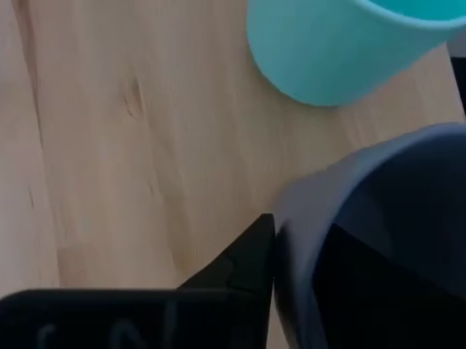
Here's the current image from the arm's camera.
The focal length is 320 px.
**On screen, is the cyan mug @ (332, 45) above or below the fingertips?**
above

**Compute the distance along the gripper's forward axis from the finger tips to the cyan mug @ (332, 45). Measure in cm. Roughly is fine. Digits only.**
4

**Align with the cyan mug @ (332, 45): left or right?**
right

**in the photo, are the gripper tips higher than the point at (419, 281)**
yes

